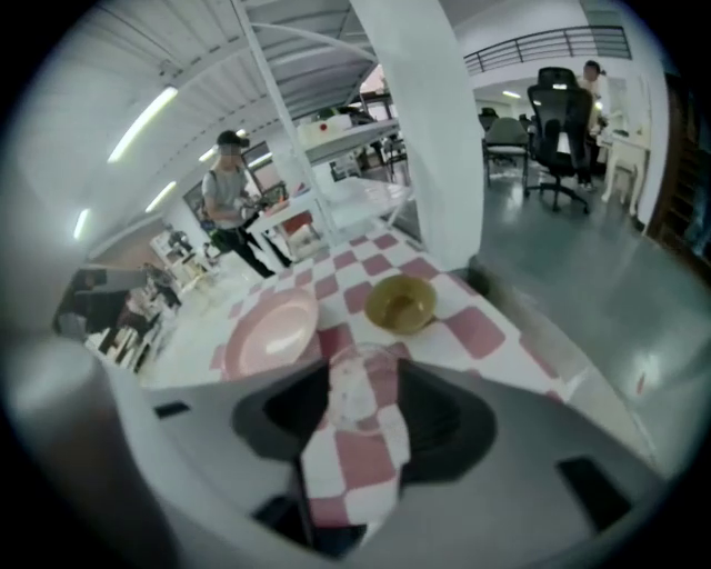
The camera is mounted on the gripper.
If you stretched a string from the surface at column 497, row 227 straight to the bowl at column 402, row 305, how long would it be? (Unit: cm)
Around 136.0 centimetres
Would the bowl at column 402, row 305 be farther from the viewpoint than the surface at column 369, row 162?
No
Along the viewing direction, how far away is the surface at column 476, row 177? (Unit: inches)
Around 22.3 inches
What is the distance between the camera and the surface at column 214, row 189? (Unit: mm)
Around 976 millimetres
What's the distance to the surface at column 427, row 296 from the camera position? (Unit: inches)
Around 10.4 inches
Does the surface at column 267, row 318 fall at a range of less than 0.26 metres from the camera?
No
